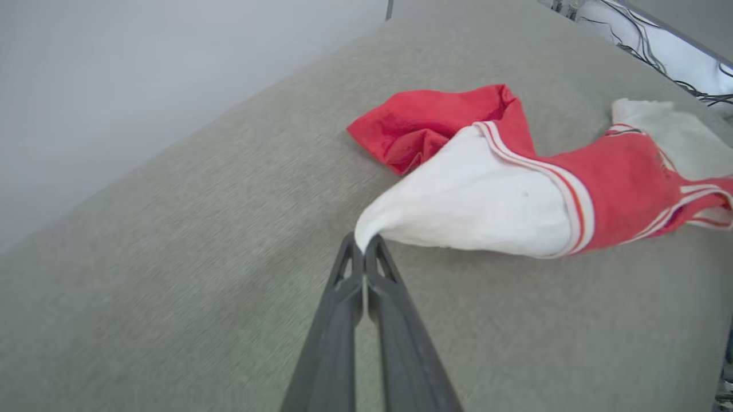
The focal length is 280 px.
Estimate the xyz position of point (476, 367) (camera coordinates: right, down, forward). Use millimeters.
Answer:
(73, 111, 182)

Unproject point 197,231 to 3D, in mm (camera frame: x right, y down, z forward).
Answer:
(-128, 26, 215)

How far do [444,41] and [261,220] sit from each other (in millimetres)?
322

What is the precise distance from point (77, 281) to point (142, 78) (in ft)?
0.753

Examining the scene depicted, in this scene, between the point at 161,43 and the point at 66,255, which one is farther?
the point at 161,43

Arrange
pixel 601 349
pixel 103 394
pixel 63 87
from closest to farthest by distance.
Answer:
pixel 103 394 < pixel 601 349 < pixel 63 87

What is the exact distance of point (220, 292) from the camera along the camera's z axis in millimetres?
193

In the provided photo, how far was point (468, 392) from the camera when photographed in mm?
176

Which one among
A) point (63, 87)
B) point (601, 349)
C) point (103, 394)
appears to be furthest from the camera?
point (63, 87)

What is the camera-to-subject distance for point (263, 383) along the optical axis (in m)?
0.169

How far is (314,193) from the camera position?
0.773ft

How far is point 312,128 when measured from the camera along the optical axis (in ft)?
0.897

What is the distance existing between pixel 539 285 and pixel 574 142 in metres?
0.166

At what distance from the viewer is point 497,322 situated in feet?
0.645

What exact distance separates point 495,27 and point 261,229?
0.415 metres

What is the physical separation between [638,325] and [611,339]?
0.033 m

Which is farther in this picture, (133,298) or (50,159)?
(50,159)

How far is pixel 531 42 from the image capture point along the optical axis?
382 mm

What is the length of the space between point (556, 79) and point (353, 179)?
291 mm

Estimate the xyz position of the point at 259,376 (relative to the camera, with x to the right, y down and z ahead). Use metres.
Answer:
(-0.064, 0.109, 0.170)

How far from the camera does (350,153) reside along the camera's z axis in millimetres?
260

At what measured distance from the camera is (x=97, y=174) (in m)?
0.338

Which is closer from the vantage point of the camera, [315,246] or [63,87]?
[315,246]
